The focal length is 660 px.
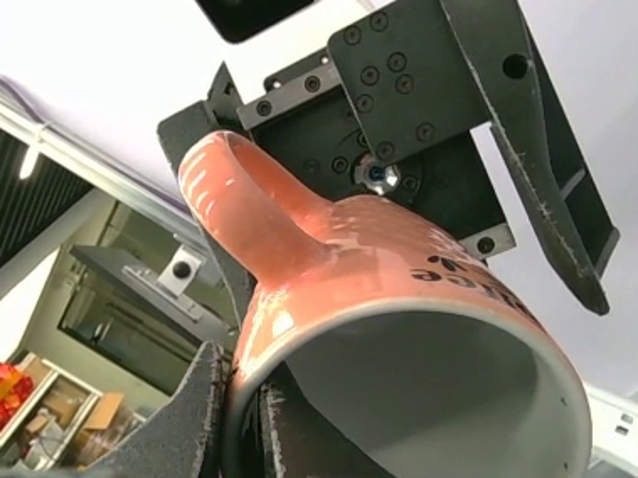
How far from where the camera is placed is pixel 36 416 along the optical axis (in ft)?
12.348

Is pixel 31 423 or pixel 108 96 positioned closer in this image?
pixel 108 96

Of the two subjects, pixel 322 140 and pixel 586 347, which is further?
pixel 586 347

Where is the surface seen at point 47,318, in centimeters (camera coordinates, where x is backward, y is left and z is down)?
(-474.2, 203.0, 59.6)

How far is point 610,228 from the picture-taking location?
0.220 metres

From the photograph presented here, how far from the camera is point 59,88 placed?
0.780m

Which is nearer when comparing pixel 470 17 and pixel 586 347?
pixel 470 17

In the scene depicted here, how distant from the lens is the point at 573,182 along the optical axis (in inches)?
8.60

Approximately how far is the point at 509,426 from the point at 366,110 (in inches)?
4.92

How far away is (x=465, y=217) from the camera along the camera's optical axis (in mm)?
250

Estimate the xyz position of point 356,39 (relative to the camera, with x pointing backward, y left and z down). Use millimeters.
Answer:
(-235, -12, -69)

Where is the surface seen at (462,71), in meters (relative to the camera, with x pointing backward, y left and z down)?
(-0.231, -0.048, -0.056)

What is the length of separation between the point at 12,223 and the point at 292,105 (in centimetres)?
421.3

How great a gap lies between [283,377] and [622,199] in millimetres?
704

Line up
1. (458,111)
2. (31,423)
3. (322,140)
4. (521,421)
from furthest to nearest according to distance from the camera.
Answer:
(31,423) > (322,140) > (458,111) > (521,421)

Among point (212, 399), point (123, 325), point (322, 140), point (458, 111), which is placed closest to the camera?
point (212, 399)

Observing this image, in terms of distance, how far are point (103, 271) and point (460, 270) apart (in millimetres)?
613

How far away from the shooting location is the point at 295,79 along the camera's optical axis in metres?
0.248

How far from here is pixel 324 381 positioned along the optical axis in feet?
0.557

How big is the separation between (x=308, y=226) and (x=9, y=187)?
404.5cm

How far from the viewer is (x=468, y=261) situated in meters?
0.143

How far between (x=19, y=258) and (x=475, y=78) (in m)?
4.386

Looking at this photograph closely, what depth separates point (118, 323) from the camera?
5.236m
